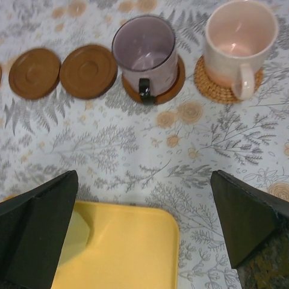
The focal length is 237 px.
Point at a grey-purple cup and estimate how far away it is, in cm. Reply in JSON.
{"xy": [144, 49], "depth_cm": 37.7}
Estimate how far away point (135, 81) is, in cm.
33.5
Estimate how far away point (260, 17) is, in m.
0.304
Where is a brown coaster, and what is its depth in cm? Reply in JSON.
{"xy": [174, 88], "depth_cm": 38.5}
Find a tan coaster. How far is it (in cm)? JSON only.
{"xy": [210, 90], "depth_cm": 37.7}
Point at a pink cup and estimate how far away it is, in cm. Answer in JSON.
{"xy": [239, 39], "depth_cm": 35.2}
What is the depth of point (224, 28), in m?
0.332
